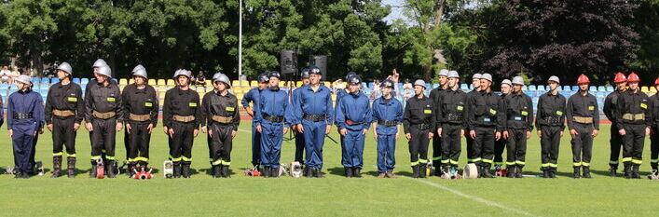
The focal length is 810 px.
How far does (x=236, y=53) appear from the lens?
5400 cm

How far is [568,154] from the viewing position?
20.4m

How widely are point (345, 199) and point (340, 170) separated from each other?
4235 millimetres

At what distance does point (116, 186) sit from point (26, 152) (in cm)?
225

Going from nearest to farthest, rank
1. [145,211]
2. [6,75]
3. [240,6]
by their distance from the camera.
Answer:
1. [145,211]
2. [6,75]
3. [240,6]

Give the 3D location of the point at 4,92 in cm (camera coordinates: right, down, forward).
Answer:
(-1400, -68, 3472)

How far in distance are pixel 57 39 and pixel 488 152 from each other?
44.7 metres

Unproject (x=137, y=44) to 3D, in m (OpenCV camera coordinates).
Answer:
(-12.83, -4.30, 53.91)

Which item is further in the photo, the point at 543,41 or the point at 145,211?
the point at 543,41

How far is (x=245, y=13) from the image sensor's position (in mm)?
53906

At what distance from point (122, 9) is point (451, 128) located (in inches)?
1529

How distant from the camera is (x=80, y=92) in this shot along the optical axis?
14.0 meters

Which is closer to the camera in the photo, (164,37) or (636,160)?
(636,160)

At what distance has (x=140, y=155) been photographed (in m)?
14.1

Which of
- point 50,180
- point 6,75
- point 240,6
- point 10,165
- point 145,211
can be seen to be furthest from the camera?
point 240,6

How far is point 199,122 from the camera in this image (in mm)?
14328

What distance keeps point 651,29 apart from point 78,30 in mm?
38633

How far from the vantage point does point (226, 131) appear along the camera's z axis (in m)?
14.3

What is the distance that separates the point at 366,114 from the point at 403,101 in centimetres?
2354

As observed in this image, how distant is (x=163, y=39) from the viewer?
165 feet

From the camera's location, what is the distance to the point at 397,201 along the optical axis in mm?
11336

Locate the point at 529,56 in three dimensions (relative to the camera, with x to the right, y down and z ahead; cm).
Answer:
(1256, -327, 5053)

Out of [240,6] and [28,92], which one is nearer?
[28,92]
